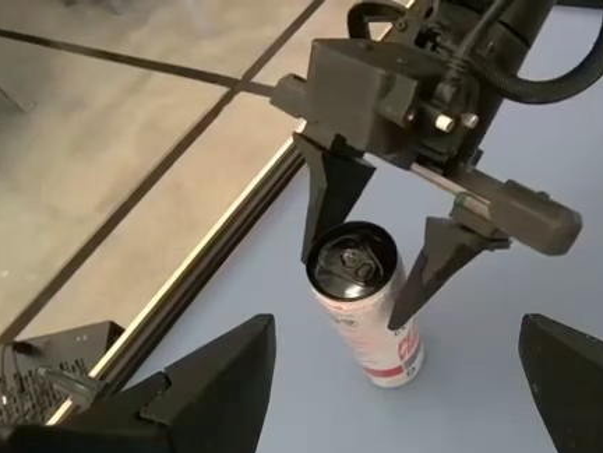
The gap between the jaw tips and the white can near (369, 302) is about 0.155 meters.
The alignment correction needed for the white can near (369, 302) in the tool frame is 0.003 meters left and 0.061 meters down.
